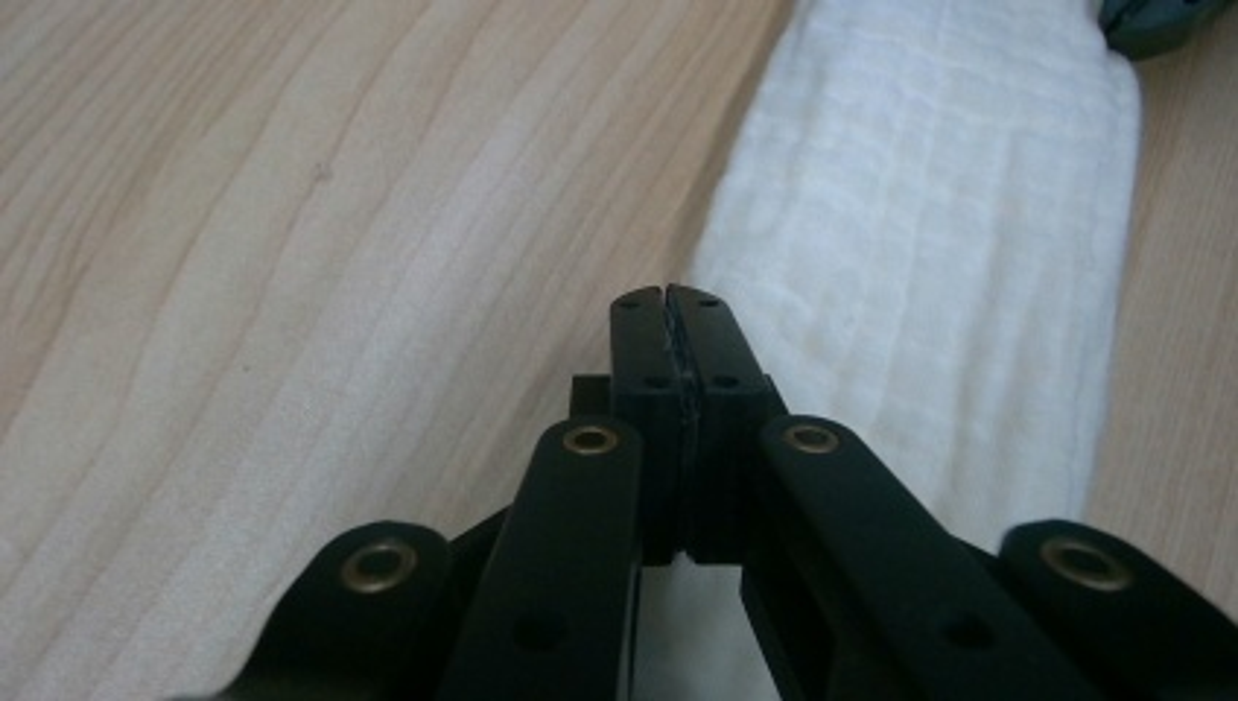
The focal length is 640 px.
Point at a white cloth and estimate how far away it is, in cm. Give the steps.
Position in the image: (909, 255)
Endpoints: (704, 233), (1116, 284)
Span in the image = √((1116 − 704)² + (284 − 233)²) = 415 px
Real span ≈ 8.4 cm
Distance = focal length × real span / span in the image = 640 × 8.4 / 415 = 13.0 cm
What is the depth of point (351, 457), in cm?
10.9
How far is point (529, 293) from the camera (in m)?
0.120
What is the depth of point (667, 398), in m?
0.078
